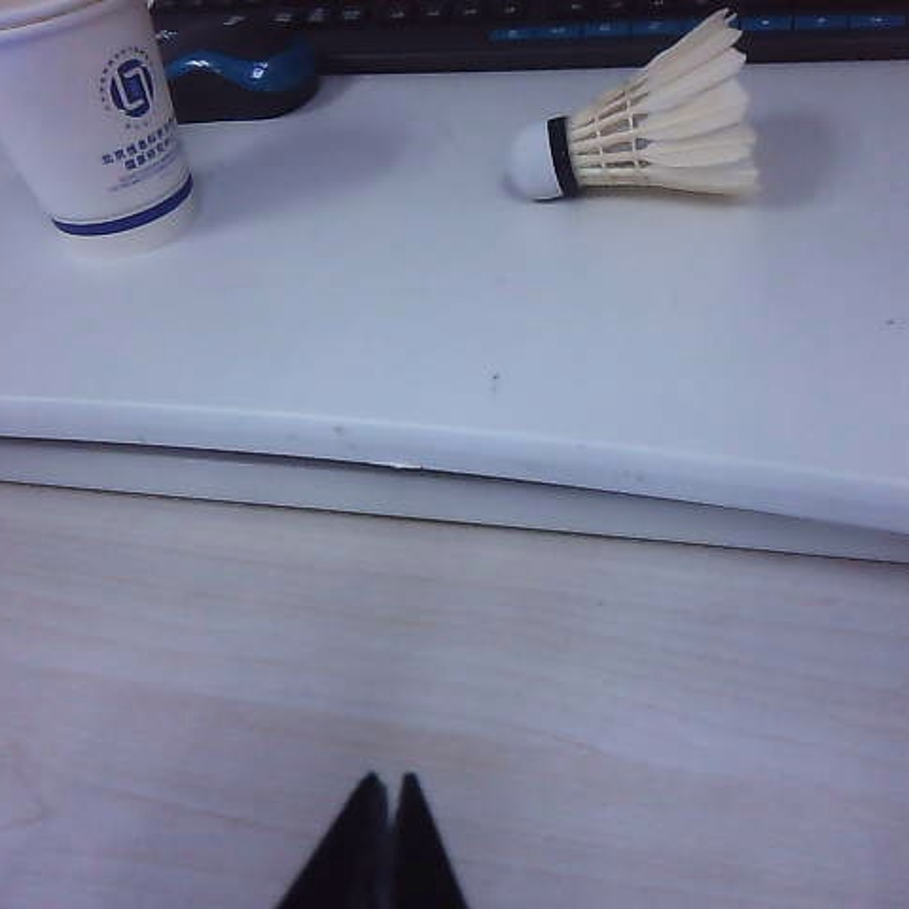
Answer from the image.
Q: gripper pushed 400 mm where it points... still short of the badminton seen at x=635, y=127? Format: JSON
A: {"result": false}
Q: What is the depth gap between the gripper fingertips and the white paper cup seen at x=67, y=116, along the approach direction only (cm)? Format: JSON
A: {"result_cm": 24}
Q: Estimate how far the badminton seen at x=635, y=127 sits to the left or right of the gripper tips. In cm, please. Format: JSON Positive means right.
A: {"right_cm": 6}
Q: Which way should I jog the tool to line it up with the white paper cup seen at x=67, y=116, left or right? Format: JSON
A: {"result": "left"}
